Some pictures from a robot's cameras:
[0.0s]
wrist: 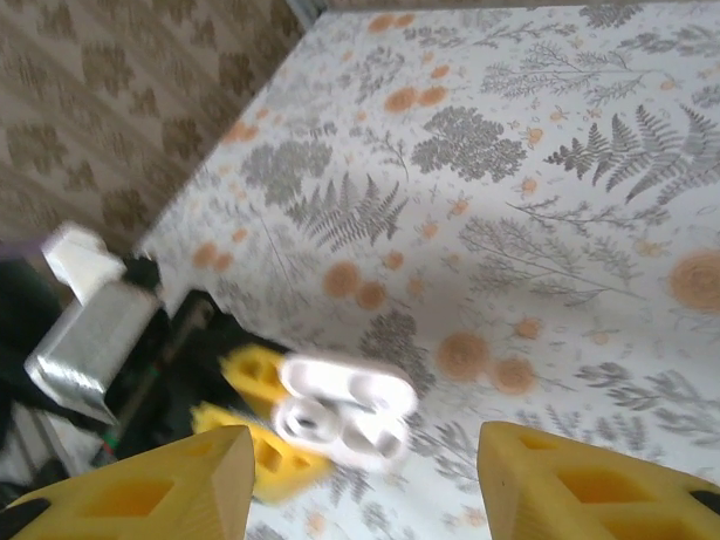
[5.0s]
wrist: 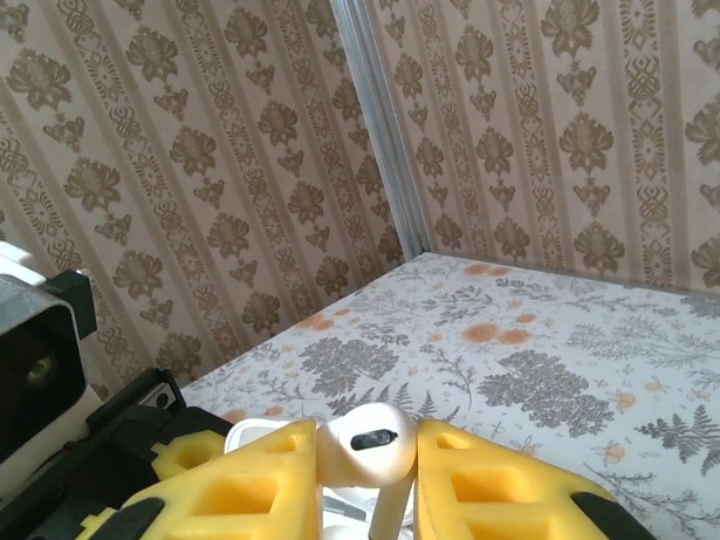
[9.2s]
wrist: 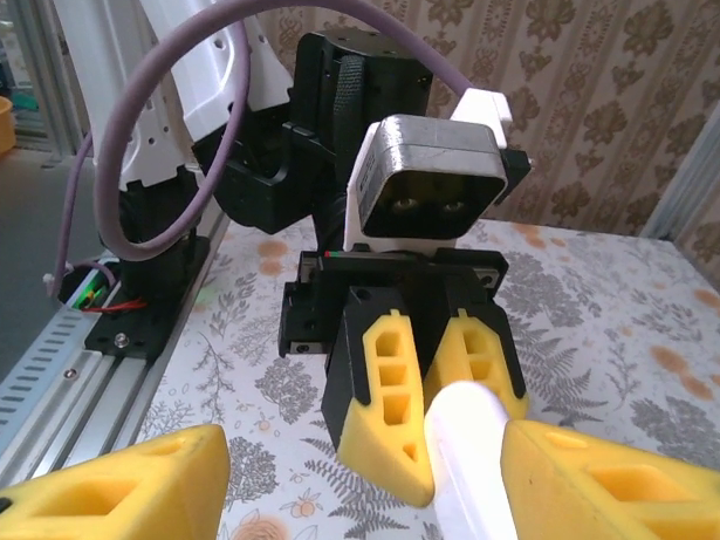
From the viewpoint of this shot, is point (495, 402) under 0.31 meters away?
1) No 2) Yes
2

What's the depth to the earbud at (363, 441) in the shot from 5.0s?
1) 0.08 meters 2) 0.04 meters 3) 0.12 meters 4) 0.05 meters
1

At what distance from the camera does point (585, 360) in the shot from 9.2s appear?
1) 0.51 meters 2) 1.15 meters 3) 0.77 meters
1

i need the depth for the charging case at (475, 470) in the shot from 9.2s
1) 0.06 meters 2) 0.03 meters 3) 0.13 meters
3

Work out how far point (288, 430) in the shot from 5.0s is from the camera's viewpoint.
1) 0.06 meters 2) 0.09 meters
2

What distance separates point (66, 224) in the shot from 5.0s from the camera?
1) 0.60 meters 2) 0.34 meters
1

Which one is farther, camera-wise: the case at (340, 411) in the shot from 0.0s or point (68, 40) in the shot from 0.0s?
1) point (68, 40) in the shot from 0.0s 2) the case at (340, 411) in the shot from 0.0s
1

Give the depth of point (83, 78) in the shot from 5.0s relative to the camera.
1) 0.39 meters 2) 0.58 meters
2

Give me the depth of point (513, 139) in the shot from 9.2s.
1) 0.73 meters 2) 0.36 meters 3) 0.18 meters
1

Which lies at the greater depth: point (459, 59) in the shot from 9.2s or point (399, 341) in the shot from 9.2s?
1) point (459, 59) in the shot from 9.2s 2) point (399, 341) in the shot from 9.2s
1

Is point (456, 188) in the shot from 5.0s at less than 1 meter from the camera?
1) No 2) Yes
2

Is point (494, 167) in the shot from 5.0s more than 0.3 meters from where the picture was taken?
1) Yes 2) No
1

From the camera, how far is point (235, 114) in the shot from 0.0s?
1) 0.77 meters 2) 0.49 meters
1

